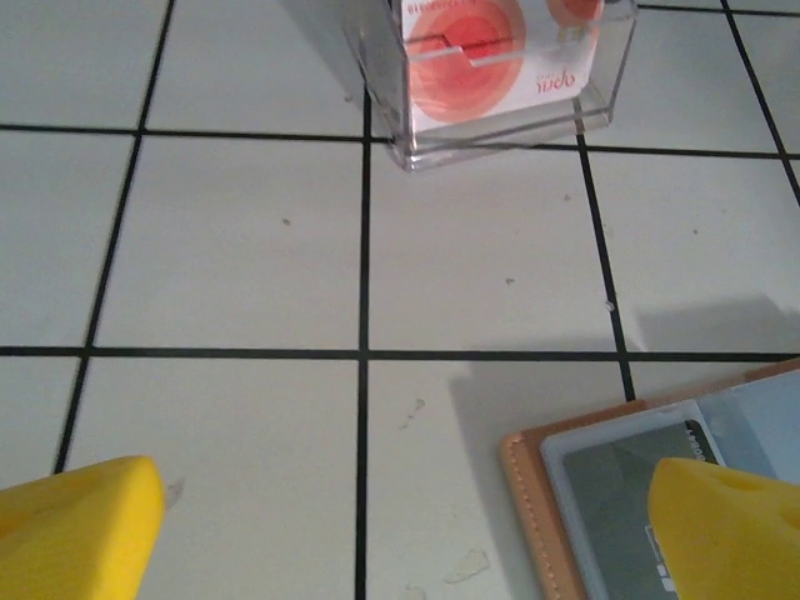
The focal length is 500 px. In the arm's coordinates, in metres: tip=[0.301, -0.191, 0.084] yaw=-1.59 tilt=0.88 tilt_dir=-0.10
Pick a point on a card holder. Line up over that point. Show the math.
Card holder: pixel (525, 500)
Spot straight below the gripper: (380, 499)
Error right in the picture ≈ 0.047 m
Error up in the picture ≈ 0.000 m
Picture right, in the arm's axes = (cos(yaw), sin(yaw)) = (cos(-1.59), sin(-1.59)) = (-0.019, -1.000)
Picture up, in the arm's axes = (-sin(yaw), cos(yaw)) = (1.000, -0.019)
Move = error right × picture right + error up × picture up = 0.047 × (-0.019, -1.000) + 0.000 × (1.000, -0.019) = (-0.001, -0.047) m
Target = tip + move = (0.301, -0.191) + (-0.001, -0.047) = (0.300, -0.238) m
Length of the move = √((-0.001)² + (-0.047)²) = 0.047 m
Lined up before the move (within 0.02 m)? 0.047 ≥ 0.02, so no
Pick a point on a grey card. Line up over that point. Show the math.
Grey card: pixel (613, 500)
Spot straight below the gripper: (380, 499)
Error right in the picture ≈ 0.075 m
Error up in the picture ≈ -0.001 m
Picture right, in the arm's axes = (cos(yaw), sin(yaw)) = (cos(-1.59), sin(-1.59)) = (-0.019, -1.000)
Picture up, in the arm's axes = (-sin(yaw), cos(yaw)) = (1.000, -0.019)
Move = error right × picture right + error up × picture up = 0.075 × (-0.019, -1.000) + (-0.001) × (1.000, -0.019) = (-0.002, -0.075) m
Target = tip + move = (0.301, -0.191) + (-0.002, -0.075) = (0.299, -0.266) m
Length of the move = √((-0.002)² + (-0.075)²) = 0.075 m
Lined up before the move (within 0.02 m)? 0.075 ≥ 0.02, so no
